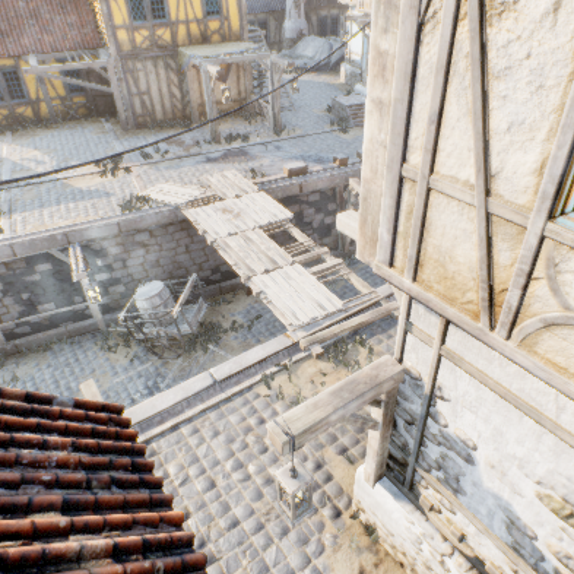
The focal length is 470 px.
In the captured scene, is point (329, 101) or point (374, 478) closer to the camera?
point (374, 478)

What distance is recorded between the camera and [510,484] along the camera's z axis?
410 cm

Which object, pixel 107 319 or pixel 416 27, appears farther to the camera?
pixel 107 319

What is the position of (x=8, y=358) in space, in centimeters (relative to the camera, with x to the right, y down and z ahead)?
(-834, 217, 1416)

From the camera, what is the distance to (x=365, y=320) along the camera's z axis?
9.63 m

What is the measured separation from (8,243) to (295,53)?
979 inches

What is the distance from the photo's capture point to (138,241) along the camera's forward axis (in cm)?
1468

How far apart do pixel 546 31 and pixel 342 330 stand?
732 centimetres

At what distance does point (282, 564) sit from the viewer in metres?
5.98

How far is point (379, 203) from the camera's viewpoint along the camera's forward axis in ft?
13.0

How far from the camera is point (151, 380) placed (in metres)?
13.2

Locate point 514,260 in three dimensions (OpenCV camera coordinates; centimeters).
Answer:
(151, -17, 306)

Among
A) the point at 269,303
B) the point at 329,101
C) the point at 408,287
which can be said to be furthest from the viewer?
the point at 329,101

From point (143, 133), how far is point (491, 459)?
66.2 ft

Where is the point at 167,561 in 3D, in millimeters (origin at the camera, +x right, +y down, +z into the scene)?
(-775, 1789, 3008)

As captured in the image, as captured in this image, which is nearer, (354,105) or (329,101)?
(354,105)

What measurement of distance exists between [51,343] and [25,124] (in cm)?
1221

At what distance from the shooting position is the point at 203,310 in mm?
14106

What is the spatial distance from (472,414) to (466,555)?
196 centimetres

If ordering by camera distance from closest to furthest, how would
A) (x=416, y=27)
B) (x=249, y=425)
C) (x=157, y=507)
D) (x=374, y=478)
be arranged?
(x=416, y=27) < (x=157, y=507) < (x=374, y=478) < (x=249, y=425)

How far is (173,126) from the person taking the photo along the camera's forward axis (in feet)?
68.9

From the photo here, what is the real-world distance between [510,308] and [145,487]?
301 cm

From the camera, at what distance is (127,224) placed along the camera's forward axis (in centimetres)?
1412
